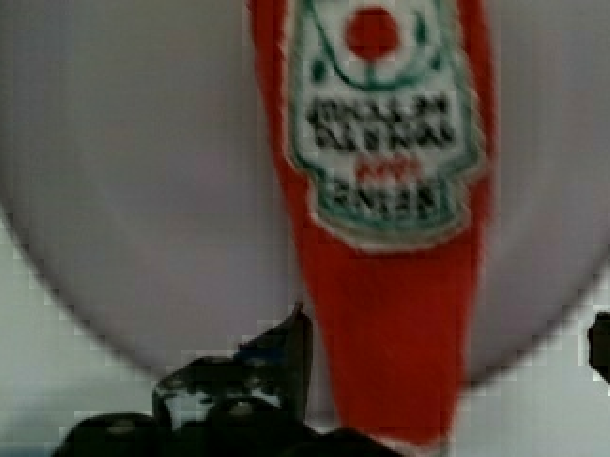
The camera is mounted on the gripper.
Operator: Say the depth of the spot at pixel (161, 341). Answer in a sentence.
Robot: The spot at pixel (161, 341) is at a depth of 20.8 cm.
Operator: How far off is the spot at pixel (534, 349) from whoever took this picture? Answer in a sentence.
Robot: Seen from the camera, the spot at pixel (534, 349) lies at a depth of 20.3 cm.
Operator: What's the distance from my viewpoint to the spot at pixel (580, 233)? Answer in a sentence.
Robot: In this image, the depth of the spot at pixel (580, 233) is roughly 20.5 cm.
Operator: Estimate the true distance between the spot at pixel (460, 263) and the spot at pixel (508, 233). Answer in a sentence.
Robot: distance from the spot at pixel (460, 263) to the spot at pixel (508, 233) is roughly 3.2 cm
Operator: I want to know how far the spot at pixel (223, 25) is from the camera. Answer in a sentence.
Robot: From the lens, the spot at pixel (223, 25) is about 21.1 cm away.
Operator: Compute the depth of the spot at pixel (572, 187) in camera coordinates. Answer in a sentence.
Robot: The distance between the camera and the spot at pixel (572, 187) comes out to 20.6 cm.
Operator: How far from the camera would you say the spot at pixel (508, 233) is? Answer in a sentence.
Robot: The estimated depth of the spot at pixel (508, 233) from the camera is 20.6 cm.
